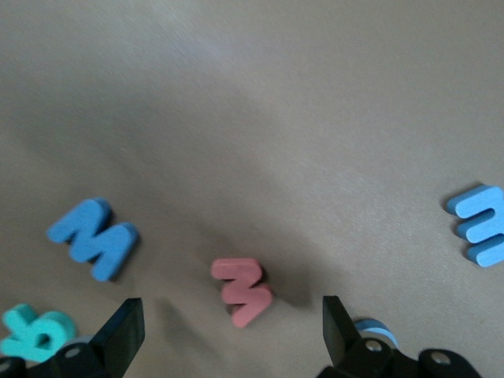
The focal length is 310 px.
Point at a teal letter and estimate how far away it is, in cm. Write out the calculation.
Location: (35, 331)
Edge pixels: (31, 360), (41, 315)
Span in pixels = √((41 − 31)² + (360 − 315)²) = 46 px
Physical span ≈ 2.4 cm
Depth = focal length × physical span / span in pixels = 310 × 2.4 / 46 = 16.2 cm
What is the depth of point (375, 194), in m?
0.15
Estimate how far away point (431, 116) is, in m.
0.15
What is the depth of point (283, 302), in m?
0.16
